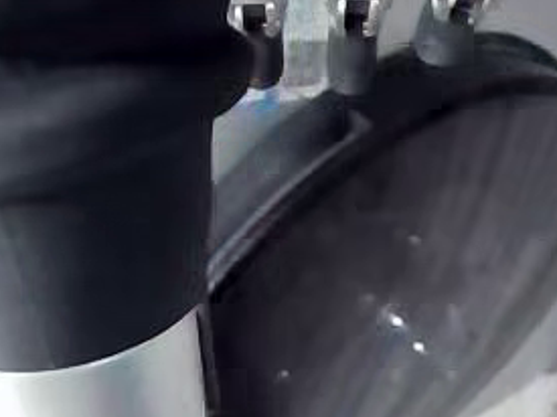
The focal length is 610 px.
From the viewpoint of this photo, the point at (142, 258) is 3 in away.
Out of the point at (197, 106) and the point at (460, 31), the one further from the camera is the point at (460, 31).
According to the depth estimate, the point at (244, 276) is 11 in from the camera.
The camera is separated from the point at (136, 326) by 3 in.
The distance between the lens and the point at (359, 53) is 7 in.
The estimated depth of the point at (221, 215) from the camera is 12 in.
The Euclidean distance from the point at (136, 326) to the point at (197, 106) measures 1 in.
